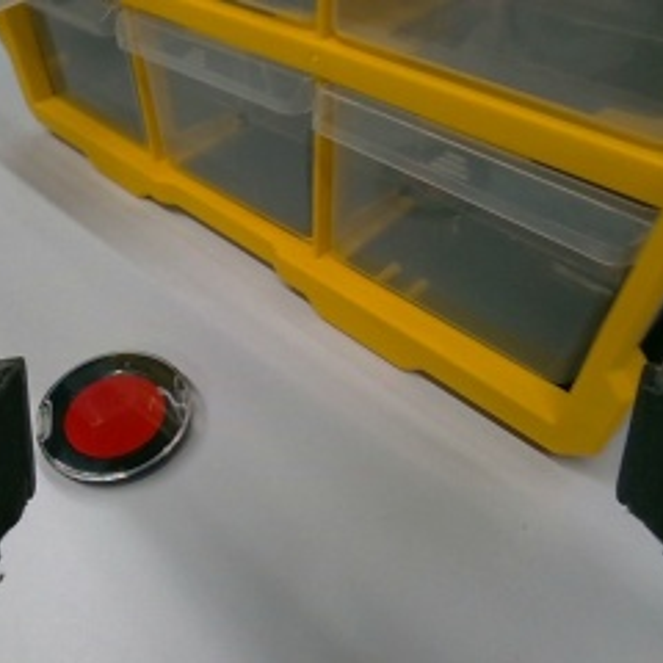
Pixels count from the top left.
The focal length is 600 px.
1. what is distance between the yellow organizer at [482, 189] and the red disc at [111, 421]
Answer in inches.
Estimated: 6.3 in.
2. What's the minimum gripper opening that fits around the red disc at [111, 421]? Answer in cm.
Somewhere near 4.0 cm.
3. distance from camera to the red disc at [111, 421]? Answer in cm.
Its depth is about 23.9 cm.
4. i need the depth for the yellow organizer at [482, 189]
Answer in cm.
The depth is 18.4 cm.
